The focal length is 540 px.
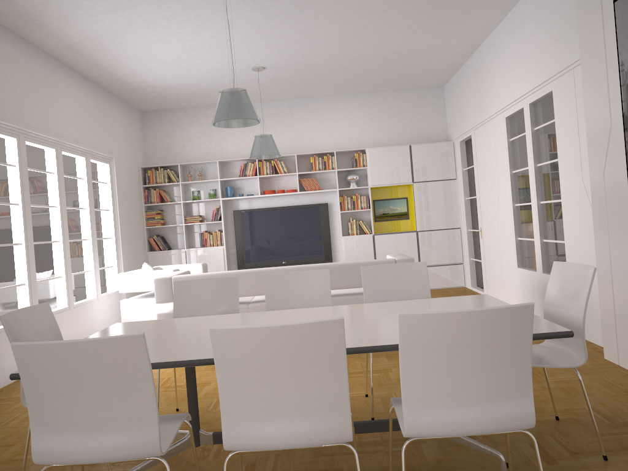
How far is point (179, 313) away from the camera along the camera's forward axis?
12.7 feet

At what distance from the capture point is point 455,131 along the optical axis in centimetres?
902

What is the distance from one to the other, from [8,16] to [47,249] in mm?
2432

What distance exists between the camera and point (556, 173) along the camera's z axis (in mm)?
5445

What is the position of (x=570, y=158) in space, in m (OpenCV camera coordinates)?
(2.37, -0.61, 5.02)

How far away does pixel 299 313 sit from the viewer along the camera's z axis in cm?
334

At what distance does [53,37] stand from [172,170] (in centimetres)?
377

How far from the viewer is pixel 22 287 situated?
18.1 ft

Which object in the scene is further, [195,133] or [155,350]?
[195,133]

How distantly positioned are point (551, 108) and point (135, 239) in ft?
20.9

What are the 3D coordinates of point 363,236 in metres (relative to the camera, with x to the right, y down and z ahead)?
(0.85, 0.21, 9.24)

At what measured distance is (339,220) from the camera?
365 inches

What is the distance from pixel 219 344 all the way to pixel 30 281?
450 cm

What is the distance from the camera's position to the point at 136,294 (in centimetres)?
863

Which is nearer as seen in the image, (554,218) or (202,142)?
(554,218)

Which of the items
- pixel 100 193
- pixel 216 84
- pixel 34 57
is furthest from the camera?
pixel 216 84

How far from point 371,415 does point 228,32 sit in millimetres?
4518

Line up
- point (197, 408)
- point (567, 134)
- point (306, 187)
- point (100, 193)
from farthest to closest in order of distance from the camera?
1. point (306, 187)
2. point (100, 193)
3. point (567, 134)
4. point (197, 408)

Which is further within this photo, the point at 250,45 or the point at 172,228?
the point at 172,228

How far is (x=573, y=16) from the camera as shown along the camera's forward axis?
15.6 feet

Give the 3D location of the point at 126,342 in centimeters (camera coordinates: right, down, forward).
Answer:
(-65, 41, 189)

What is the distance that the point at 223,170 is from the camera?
9.56 meters

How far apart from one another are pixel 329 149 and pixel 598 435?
7443mm
